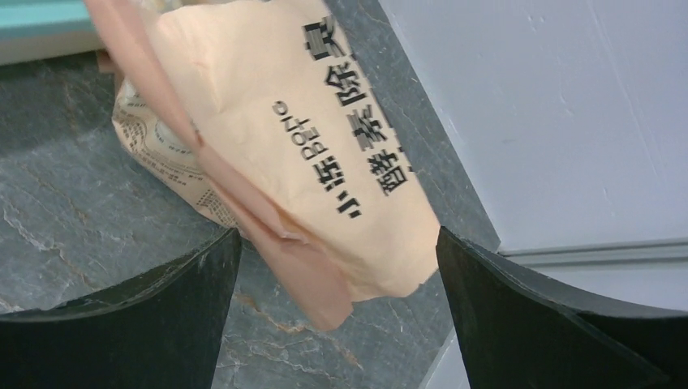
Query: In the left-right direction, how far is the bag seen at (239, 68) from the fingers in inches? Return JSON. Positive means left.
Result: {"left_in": 1.7}
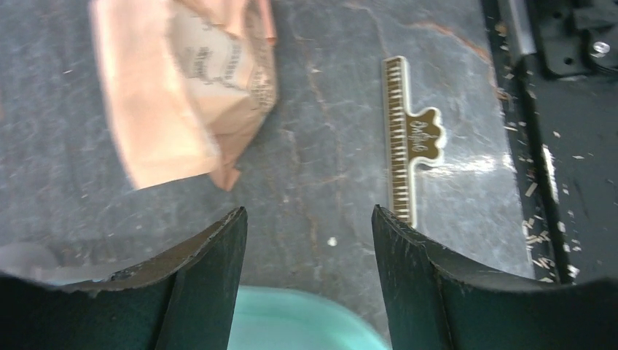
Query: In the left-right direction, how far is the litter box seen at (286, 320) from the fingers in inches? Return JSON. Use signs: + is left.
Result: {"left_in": 0.8}
